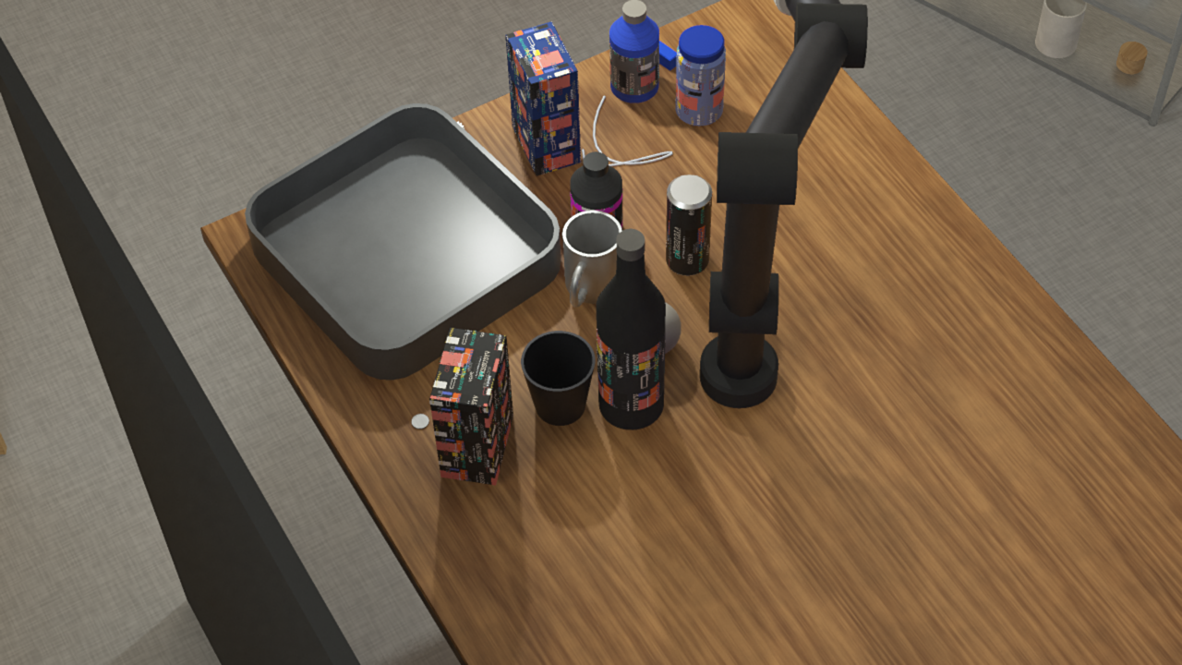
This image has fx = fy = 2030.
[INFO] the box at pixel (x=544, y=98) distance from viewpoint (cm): 246
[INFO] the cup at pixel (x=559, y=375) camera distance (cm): 236
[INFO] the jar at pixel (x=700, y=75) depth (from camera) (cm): 253
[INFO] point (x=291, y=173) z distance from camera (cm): 250
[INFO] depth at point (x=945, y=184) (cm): 255
